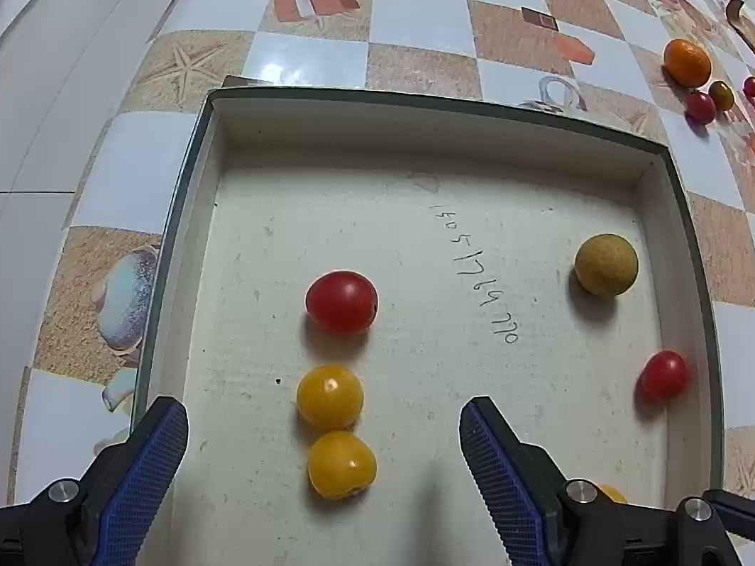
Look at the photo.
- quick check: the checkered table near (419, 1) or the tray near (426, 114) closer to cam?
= tray
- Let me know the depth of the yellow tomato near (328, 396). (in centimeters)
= 13.3
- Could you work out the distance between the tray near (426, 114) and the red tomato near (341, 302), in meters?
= 0.085
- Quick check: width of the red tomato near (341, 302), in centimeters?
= 2.4
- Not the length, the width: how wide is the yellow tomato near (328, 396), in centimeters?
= 2.2
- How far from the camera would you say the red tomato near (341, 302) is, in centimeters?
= 14.2
